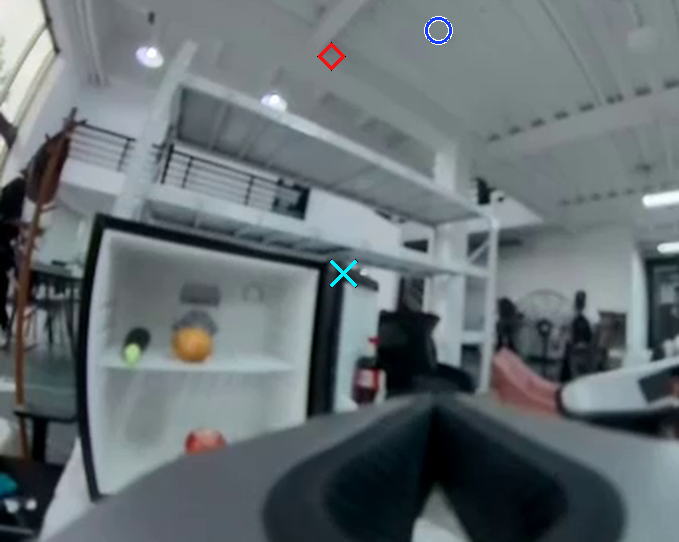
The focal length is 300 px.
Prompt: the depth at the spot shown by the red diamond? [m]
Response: 6.19 m

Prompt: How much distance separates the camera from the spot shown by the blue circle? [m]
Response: 5.14 m

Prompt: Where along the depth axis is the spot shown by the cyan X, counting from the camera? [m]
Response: 2.03 m

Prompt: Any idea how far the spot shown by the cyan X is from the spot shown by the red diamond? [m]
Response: 6.53 m

